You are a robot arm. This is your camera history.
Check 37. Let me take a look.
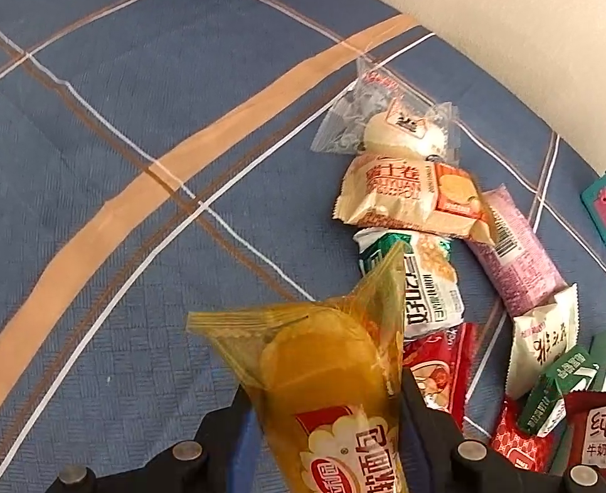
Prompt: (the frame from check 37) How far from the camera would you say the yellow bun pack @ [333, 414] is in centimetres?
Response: 9.5

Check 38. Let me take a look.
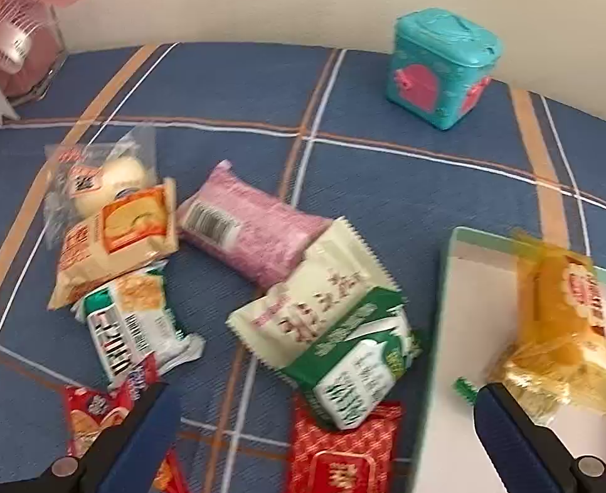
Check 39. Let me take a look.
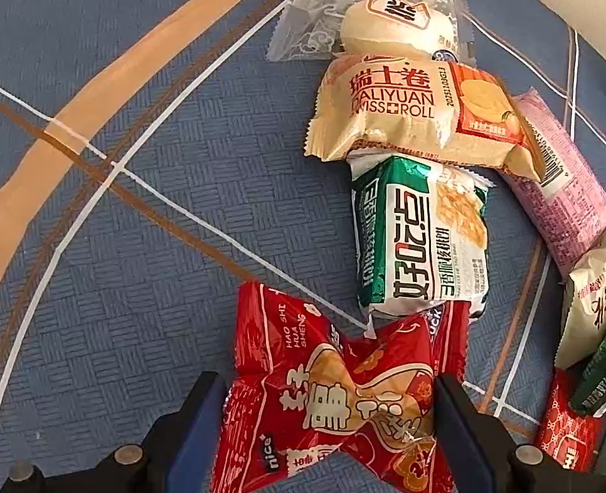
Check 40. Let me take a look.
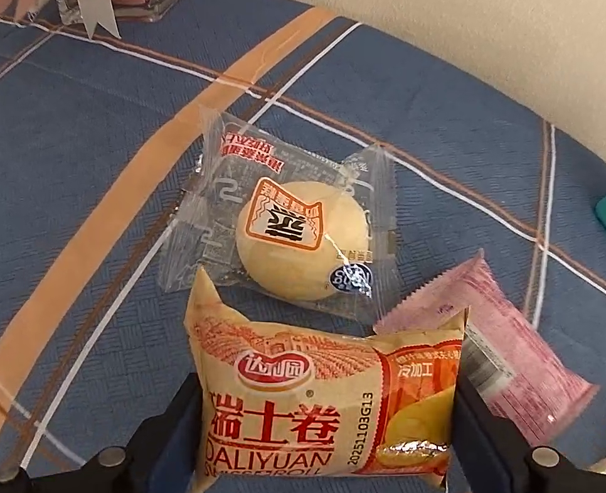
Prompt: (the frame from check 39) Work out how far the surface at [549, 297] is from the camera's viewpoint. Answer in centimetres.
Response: 17.7

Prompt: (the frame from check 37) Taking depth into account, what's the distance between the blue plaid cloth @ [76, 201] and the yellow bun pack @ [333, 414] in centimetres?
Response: 19.3

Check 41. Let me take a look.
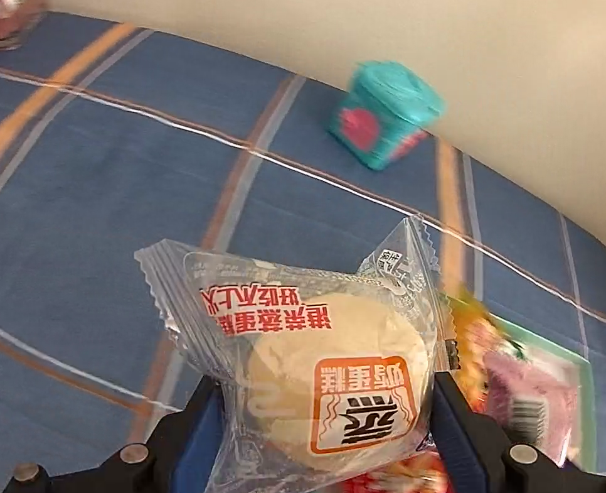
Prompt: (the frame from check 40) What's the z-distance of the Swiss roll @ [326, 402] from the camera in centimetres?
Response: 8.6

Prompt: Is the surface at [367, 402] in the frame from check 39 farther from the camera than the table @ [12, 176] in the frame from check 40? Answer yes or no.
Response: No

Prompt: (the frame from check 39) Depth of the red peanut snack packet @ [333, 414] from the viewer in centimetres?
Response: 10.3

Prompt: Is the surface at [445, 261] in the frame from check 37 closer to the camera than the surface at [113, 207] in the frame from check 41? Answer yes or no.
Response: Yes

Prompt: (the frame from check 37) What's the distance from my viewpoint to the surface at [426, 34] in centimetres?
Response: 39.9

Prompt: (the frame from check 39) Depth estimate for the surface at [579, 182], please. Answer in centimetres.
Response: 16.2

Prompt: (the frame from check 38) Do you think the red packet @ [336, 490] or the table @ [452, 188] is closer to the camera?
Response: red packet

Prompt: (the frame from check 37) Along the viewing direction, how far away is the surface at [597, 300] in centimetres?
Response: 28.3

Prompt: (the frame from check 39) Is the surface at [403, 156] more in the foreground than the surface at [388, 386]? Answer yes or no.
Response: No

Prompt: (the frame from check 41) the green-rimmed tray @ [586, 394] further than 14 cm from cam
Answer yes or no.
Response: Yes

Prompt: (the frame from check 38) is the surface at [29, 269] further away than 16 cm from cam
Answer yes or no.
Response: Yes

